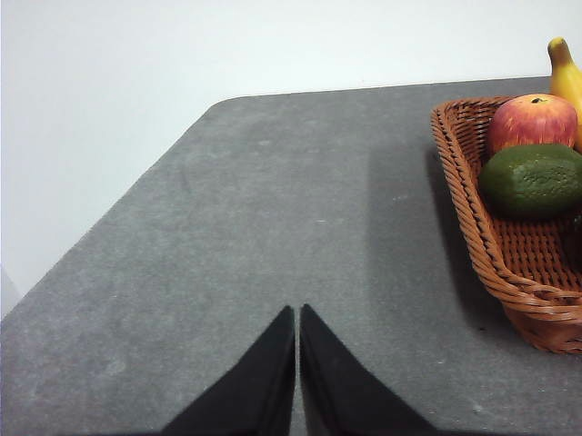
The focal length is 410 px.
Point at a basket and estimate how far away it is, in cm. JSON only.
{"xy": [520, 262], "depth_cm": 28.5}
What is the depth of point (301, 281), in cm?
31.0
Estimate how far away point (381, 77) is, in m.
0.69
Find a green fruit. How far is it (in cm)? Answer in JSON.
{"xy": [532, 182], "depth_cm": 29.5}
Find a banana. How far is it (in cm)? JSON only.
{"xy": [566, 74], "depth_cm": 36.3}
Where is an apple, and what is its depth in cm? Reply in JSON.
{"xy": [532, 118], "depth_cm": 33.6}
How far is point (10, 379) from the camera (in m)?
0.26
